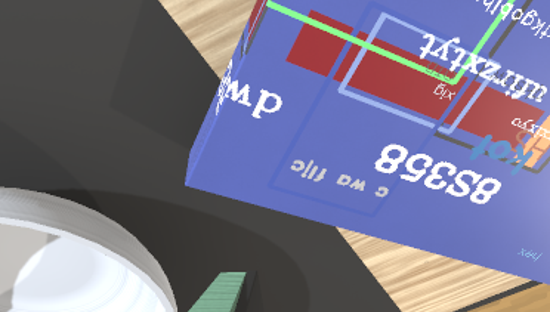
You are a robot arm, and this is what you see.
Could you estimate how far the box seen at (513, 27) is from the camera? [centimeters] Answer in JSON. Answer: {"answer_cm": 17.9}
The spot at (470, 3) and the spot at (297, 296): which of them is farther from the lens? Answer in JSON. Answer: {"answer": "spot at (297, 296)"}
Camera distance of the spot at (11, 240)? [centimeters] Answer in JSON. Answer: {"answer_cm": 26.2}
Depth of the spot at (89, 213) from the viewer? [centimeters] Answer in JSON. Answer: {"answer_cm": 22.5}
